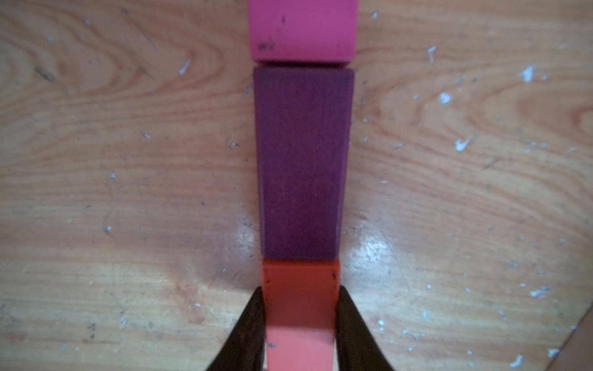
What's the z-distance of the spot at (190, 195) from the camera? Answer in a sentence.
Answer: The spot at (190, 195) appears at a camera distance of 8.5 cm.
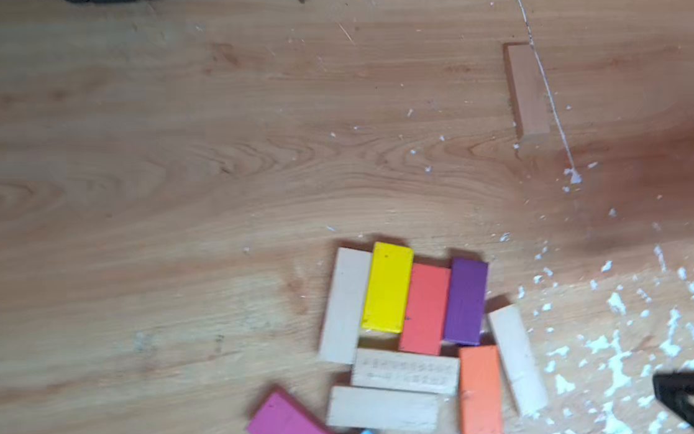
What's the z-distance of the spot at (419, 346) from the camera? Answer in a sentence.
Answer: The spot at (419, 346) appears at a camera distance of 29.7 cm.
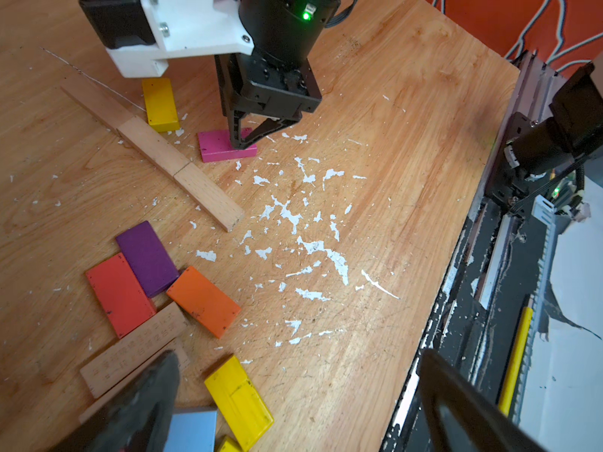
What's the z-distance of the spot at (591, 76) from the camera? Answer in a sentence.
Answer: The spot at (591, 76) appears at a camera distance of 30.3 cm.
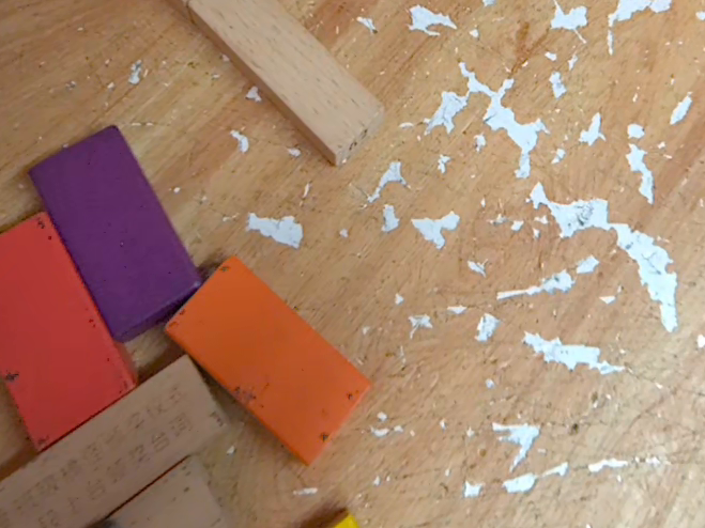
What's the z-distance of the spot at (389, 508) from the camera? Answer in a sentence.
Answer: The spot at (389, 508) appears at a camera distance of 24.5 cm.
